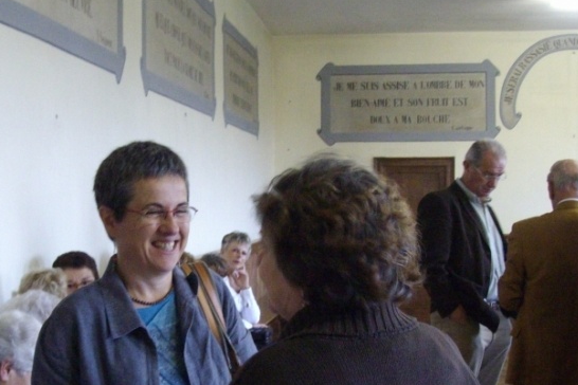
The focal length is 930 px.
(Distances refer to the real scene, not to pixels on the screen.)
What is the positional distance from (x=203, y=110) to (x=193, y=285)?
5.00 metres

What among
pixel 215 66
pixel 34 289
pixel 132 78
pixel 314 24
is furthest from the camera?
pixel 314 24

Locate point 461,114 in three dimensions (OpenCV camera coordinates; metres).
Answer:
(1.95, -0.88, 10.82)

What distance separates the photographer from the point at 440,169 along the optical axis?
10.8 meters

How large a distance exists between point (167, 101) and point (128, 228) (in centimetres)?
395

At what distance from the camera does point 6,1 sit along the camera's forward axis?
127 inches

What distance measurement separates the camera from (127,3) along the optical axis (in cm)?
481

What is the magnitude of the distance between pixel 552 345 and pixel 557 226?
486 millimetres

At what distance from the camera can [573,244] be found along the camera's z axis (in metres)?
3.87

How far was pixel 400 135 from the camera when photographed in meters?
10.8

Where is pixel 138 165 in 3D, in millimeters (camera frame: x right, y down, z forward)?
(-295, -53, 1815)

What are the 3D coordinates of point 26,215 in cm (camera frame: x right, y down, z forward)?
(-99, 8, 348)

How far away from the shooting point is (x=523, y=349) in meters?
3.89

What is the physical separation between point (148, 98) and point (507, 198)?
256 inches

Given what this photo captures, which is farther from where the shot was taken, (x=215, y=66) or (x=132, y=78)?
(x=215, y=66)

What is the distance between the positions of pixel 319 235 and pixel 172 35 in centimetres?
474

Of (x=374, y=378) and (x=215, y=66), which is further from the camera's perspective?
(x=215, y=66)

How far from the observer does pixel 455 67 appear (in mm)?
10850

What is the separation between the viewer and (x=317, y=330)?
4.08 feet

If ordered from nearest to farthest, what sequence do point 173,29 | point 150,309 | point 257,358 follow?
1. point 257,358
2. point 150,309
3. point 173,29

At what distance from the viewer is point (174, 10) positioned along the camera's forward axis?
19.4ft

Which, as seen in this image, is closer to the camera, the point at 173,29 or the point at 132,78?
the point at 132,78

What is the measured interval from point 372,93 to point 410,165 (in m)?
0.94
